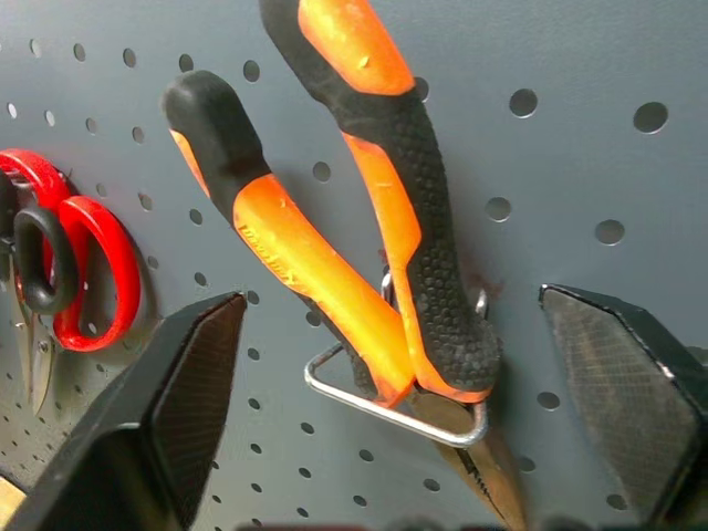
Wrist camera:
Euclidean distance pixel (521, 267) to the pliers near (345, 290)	45 millimeters
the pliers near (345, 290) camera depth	102 millimeters
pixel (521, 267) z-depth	109 millimeters
